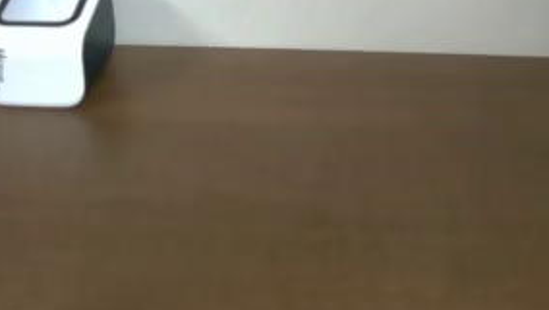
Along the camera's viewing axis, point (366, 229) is 39.0 cm out.
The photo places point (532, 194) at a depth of 41.7 cm.
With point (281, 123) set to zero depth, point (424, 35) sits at 10.7 cm.
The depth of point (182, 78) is 57.7 cm.
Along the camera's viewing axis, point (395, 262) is 36.4 cm out.
